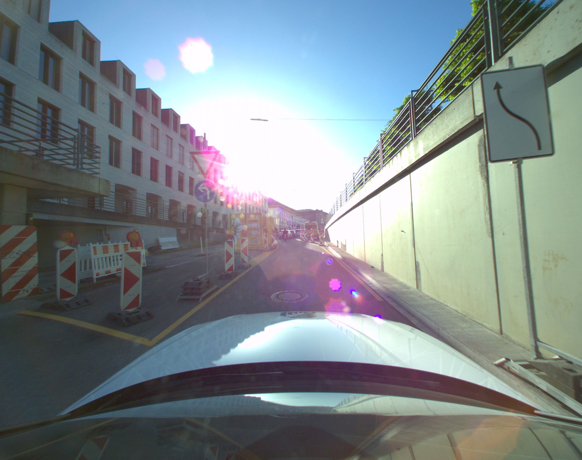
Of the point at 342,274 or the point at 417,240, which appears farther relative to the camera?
the point at 342,274

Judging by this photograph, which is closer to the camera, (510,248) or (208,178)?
(510,248)

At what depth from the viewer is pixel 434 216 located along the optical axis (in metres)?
4.10

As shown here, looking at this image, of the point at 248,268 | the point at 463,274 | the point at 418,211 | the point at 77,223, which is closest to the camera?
the point at 463,274

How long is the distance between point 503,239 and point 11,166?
870cm

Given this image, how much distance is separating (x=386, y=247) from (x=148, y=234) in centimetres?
1612

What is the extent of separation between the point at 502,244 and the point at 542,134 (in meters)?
1.21

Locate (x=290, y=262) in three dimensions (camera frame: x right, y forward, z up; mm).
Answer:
(-220, 9906, -1527)

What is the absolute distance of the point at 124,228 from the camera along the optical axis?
13737 millimetres

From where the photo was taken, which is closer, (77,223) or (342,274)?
(342,274)

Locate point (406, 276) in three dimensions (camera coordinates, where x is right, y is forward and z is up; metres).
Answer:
(2.69, 5.25, -1.13)

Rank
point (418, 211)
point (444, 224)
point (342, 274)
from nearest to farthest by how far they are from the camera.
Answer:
point (444, 224) < point (418, 211) < point (342, 274)

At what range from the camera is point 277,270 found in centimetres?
822

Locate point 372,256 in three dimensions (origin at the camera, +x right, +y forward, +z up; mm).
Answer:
(2792, 7855, -983)

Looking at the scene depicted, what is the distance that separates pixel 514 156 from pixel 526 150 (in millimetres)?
164

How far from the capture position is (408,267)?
5.16 metres

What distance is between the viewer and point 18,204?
27.9 ft

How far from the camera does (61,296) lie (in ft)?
14.1

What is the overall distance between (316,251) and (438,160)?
11.3 m

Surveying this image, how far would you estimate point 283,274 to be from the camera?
734cm

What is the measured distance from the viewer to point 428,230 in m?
4.30

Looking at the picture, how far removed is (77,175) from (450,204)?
8.71 meters

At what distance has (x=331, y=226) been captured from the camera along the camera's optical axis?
21.6 metres
